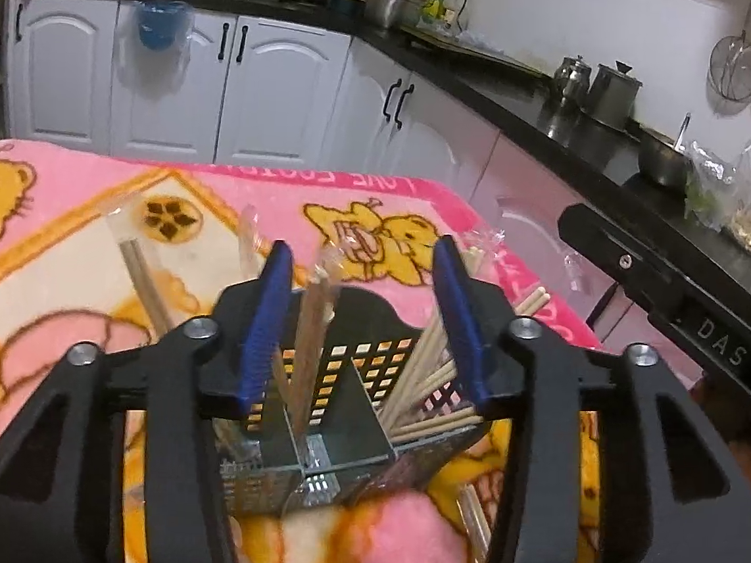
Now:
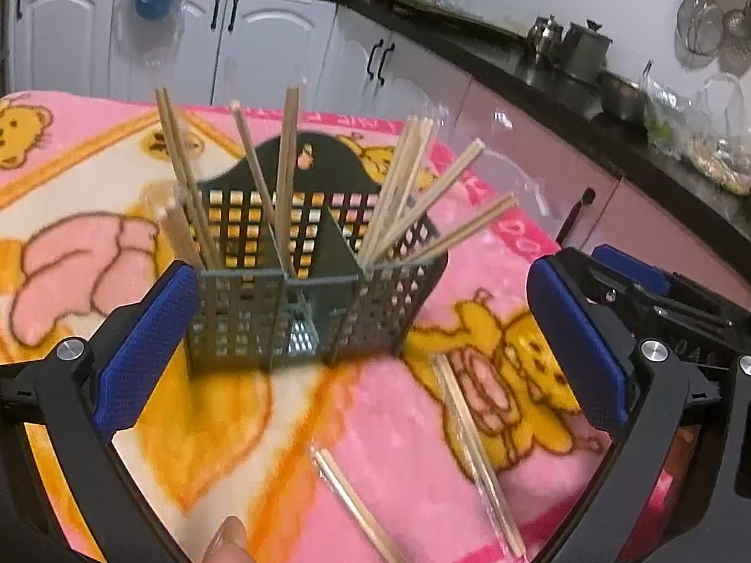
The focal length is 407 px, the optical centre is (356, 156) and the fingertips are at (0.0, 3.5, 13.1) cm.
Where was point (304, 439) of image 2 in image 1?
out of view
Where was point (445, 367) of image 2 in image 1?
[472, 498]
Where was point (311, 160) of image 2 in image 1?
[332, 314]
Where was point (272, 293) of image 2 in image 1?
[284, 481]
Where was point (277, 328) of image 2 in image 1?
[292, 496]
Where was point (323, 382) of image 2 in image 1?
[341, 526]
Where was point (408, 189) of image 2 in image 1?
[441, 347]
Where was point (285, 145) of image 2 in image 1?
[305, 317]
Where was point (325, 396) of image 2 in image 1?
[342, 541]
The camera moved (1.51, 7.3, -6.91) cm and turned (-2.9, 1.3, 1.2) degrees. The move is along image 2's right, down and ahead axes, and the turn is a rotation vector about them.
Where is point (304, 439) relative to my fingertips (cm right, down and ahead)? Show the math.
Match in image 1: out of view, so can't triangulate
Estimated depth ≈ 22.5 cm
Right of the camera ≈ -3.5 cm
Down from the camera ≈ 19.2 cm
Offset = (right, down, depth) - fingertips = (-3.5, 19.2, 22.5) - (0.0, 3.5, 13.1) = (-3.5, 15.7, 9.4) cm
If I closed now, would that point be between the fingertips? no
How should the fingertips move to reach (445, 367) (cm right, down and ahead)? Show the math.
Match in image 1: (472, 498)
Lens distortion: too large to triangulate
Estimated depth ≈ 30.4 cm
Right of the camera ≈ 7.5 cm
Down from the camera ≈ 17.8 cm
Offset = (right, down, depth) - fingertips = (7.5, 17.8, 30.4) - (0.0, 3.5, 13.1) = (7.5, 14.3, 17.3) cm
If I closed now, would that point be between the fingertips? no
